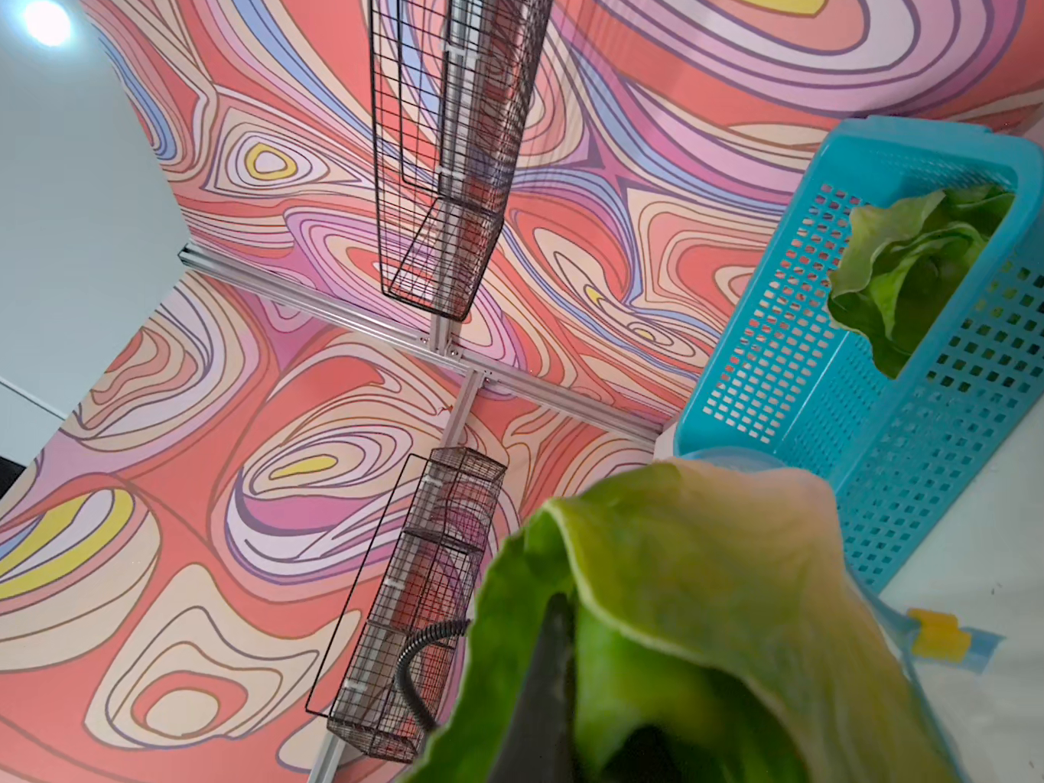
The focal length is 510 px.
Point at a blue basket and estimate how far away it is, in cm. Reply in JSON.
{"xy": [794, 396], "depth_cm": 55.0}
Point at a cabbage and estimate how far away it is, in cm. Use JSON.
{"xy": [916, 243], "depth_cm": 30.0}
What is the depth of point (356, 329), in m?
0.973
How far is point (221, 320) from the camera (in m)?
0.914
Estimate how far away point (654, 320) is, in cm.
78.4
